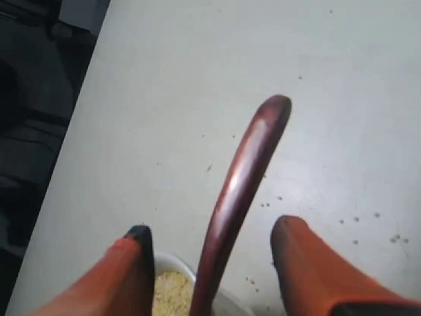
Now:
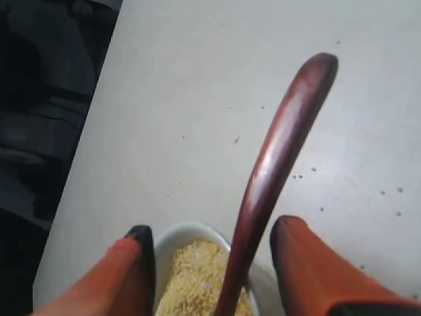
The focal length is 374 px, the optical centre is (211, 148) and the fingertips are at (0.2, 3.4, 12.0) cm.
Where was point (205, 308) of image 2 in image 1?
out of view
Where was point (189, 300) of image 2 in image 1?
out of view
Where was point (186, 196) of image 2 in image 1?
[160, 224]
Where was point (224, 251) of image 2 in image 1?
[191, 282]
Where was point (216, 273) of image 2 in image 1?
[184, 304]
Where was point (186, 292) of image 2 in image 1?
out of view
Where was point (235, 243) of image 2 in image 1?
[200, 272]
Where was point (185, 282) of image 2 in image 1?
[155, 314]
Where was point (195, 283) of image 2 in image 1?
[164, 315]
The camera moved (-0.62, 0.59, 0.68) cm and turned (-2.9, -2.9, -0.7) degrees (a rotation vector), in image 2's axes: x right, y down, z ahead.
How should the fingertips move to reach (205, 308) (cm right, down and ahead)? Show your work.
Same point in image 1: out of view, so can't triangulate
Depth by eye: about 16.5 cm
Right of the camera = (x - centre x) * depth / focal length = (205 - 211) * 16.5 / 374 = -0.3 cm
Down from the camera = (y - centre y) * depth / focal length = (308 - 148) * 16.5 / 374 = 7.1 cm
From the fingertips = (right, down, depth) - fingertips = (-0.3, 7.1, 16.5) - (0.2, 3.4, 12.0) = (-0.5, 3.7, 4.5) cm
Between the fingers? no
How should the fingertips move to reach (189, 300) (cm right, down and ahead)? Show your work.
Same point in image 1: out of view, so can't triangulate
Depth by eye: about 17.4 cm
Right of the camera = (x - centre x) * depth / focal length = (189 - 211) * 17.4 / 374 = -1.0 cm
Down from the camera = (y - centre y) * depth / focal length = (300 - 148) * 17.4 / 374 = 7.1 cm
From the fingertips = (right, down, depth) - fingertips = (-1.0, 7.1, 17.4) - (0.2, 3.4, 12.0) = (-1.2, 3.7, 5.4) cm
Between the fingers? no
